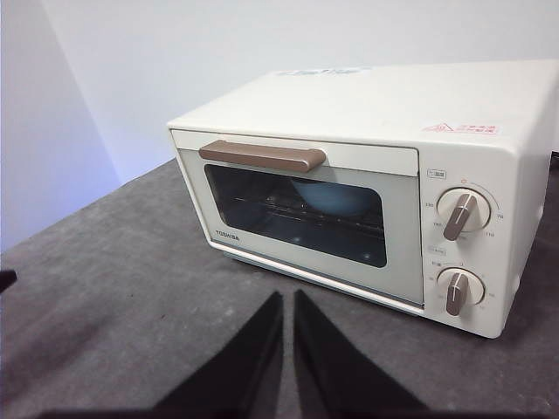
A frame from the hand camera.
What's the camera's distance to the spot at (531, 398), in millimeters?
313

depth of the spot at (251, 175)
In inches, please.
18.8

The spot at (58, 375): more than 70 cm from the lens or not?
no

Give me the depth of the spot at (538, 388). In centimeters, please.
31.8

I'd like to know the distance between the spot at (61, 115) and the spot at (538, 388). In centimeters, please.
111.9

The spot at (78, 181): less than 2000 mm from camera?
yes

